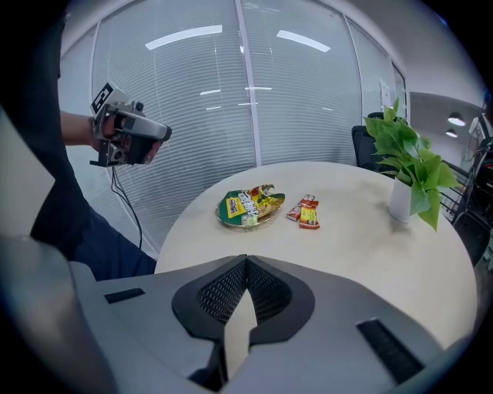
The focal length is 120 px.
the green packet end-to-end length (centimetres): 16.0
